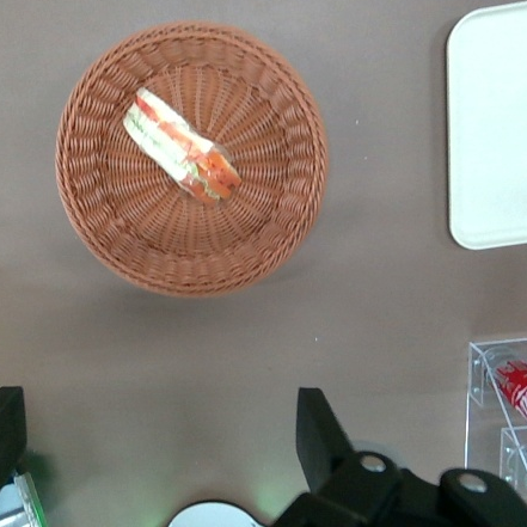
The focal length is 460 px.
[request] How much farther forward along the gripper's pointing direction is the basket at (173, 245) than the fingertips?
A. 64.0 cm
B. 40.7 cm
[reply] B.
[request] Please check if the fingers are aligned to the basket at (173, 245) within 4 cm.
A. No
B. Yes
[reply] B.
